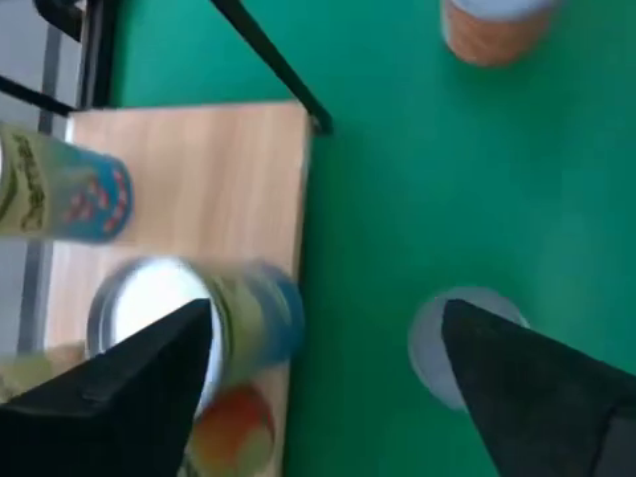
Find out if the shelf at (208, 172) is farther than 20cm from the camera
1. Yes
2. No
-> 1. Yes
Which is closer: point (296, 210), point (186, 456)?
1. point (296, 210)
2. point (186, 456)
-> 2. point (186, 456)
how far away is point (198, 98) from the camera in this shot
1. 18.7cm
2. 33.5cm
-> 2. 33.5cm
